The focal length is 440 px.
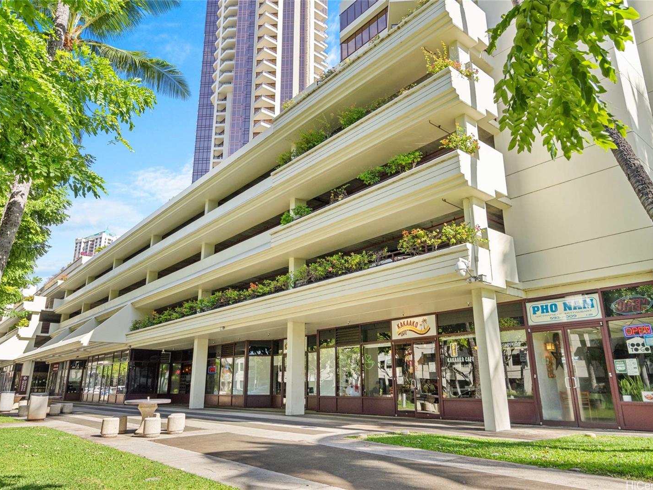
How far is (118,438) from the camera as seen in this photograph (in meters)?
11.7

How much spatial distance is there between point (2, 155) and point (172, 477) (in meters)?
5.72

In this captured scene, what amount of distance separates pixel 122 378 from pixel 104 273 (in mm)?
16662

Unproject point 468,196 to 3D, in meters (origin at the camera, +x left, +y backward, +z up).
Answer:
(-4.17, -12.99, 1.41)

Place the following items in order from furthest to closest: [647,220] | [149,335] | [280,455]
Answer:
[149,335], [647,220], [280,455]

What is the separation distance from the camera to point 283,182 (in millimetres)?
19358

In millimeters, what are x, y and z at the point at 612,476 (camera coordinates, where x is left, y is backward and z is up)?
(-4052, -6257, -3280)

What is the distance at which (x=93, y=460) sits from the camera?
8.26 meters

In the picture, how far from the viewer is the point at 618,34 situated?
3.33m

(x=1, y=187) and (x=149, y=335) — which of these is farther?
(x=149, y=335)

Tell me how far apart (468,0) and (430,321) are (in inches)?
437

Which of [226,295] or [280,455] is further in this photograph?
[226,295]

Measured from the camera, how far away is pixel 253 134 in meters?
71.1

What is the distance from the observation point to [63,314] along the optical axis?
4970 centimetres

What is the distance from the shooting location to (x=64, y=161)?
8200 millimetres

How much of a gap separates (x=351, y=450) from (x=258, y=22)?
3130 inches

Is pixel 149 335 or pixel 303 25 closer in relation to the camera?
pixel 149 335

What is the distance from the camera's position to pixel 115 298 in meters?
36.7

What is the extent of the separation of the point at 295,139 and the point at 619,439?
1626 centimetres

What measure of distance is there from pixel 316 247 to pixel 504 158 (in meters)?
7.82

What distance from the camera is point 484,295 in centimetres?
1244

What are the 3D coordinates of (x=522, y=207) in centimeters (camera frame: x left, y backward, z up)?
(-642, -1449, 125)

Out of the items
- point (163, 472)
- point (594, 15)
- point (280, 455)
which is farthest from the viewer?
point (280, 455)
